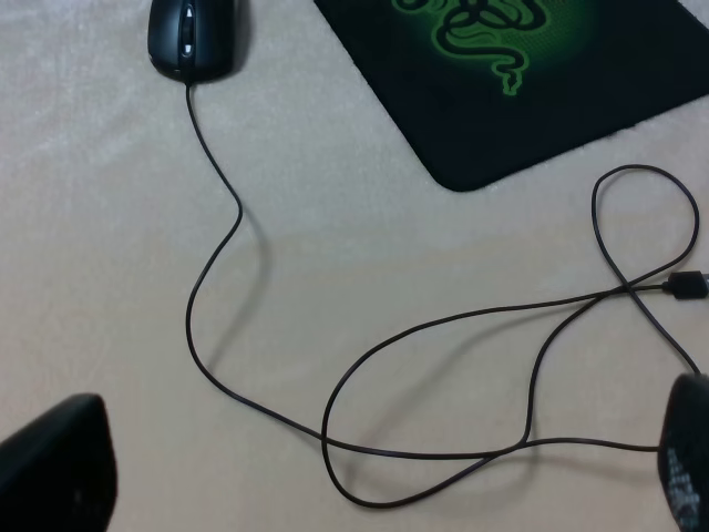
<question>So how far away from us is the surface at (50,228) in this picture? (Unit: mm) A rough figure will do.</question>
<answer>401</answer>
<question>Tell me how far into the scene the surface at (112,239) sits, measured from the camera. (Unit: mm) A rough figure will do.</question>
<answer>397</answer>
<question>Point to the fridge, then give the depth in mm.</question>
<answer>Can't see any fridge</answer>
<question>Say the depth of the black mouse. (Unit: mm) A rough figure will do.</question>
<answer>455</answer>
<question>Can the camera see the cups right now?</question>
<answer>No</answer>
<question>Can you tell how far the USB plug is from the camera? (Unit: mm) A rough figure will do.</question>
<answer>382</answer>
